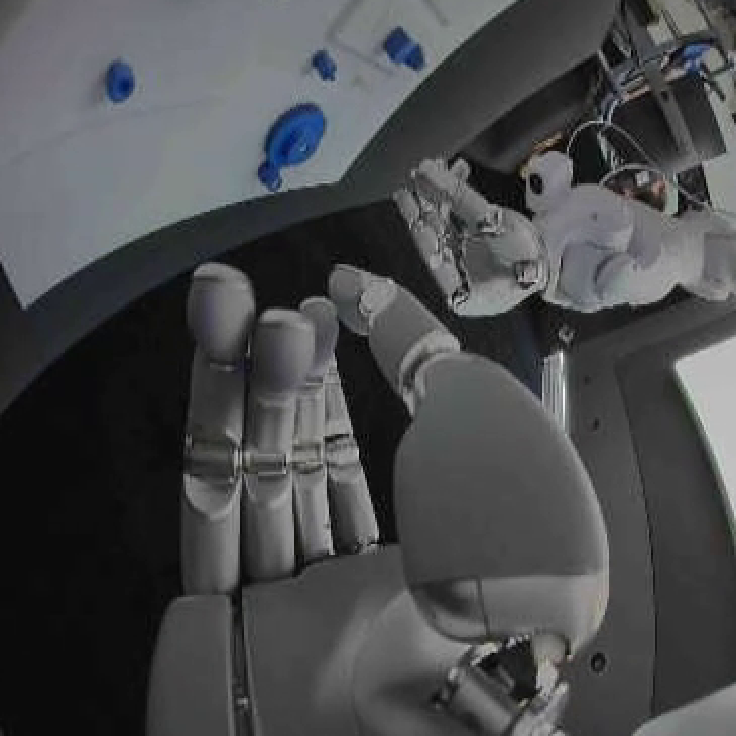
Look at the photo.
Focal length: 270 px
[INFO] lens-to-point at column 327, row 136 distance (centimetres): 25.9
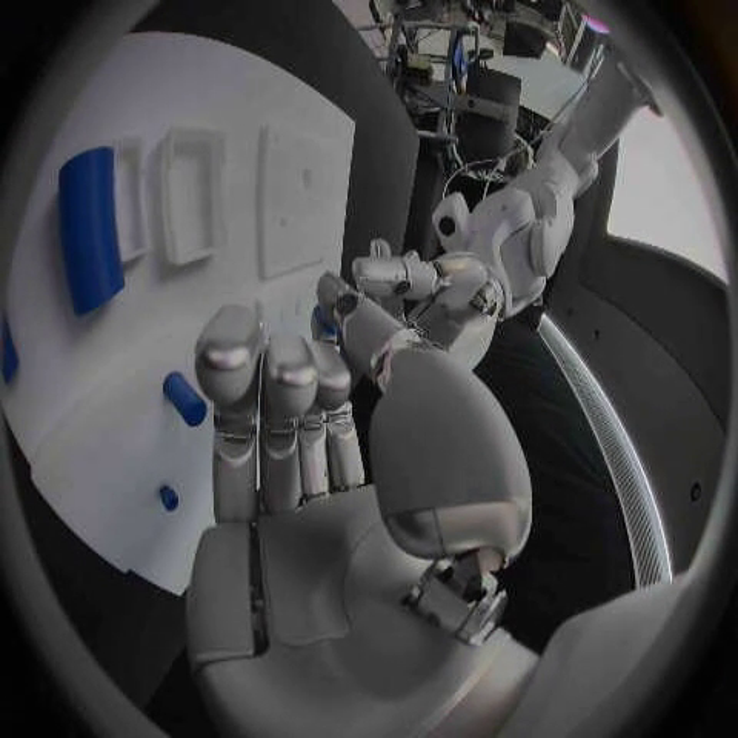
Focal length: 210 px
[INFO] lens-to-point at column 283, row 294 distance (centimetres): 21.4
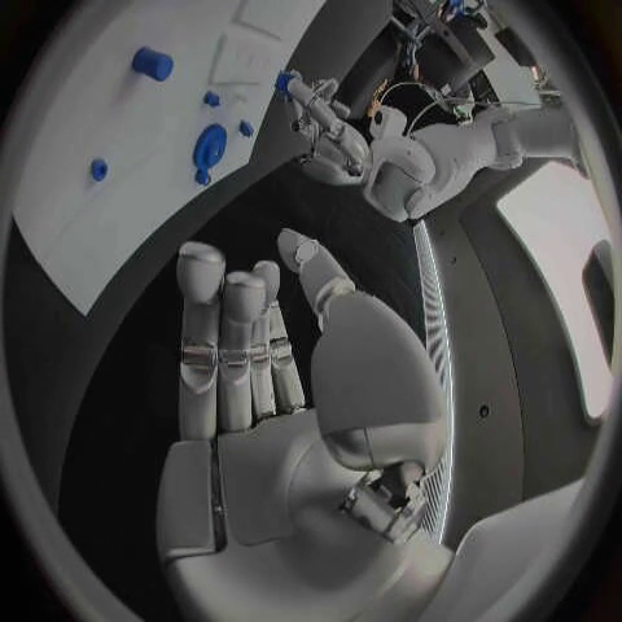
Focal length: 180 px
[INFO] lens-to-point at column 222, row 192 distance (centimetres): 34.5
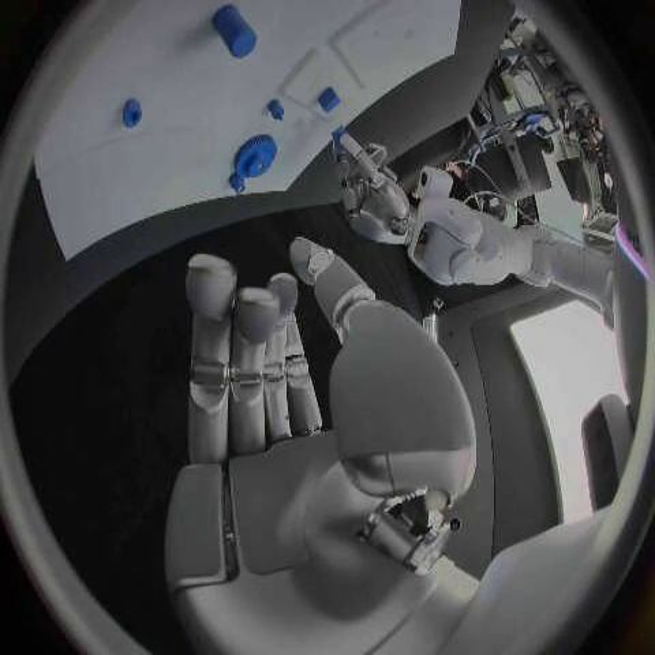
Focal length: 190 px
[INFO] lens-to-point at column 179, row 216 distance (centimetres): 21.8
